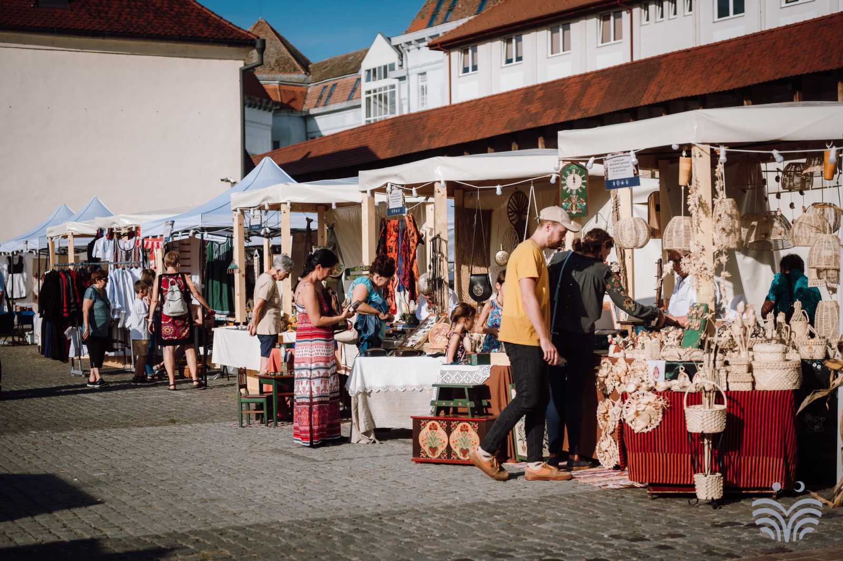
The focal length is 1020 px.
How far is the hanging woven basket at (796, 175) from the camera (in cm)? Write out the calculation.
Edges: (780, 176), (813, 176)
Real span ≈ 33.0 cm
Span in the image = 813 - 780 = 33 px
Depth = focal length · real span / span in the image = 1020 · 33.0 / 33 = 1020.0 cm
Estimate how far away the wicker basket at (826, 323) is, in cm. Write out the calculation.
Edges: (826, 300), (828, 340)
Real span ≈ 32.5 cm
Span in the image = √((828 - 826)² + (340 - 300)²) = 40 px
Depth = focal length · real span / span in the image = 1020 · 32.5 / 40 = 828.8 cm
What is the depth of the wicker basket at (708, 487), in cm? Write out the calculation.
Edges: (694, 486), (723, 486)
Real span ≈ 18.1 cm
Span in the image = 723 - 694 = 29 px
Depth = focal length · real span / span in the image = 1020 · 18.1 / 29 = 636.6 cm
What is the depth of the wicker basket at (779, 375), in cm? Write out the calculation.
Edges: (752, 375), (801, 374)
Real span ≈ 31.6 cm
Span in the image = √((801 - 752)² + (375 - 374)²) = 49 px
Depth = focal length · real span / span in the image = 1020 · 31.6 / 49 = 657.8 cm
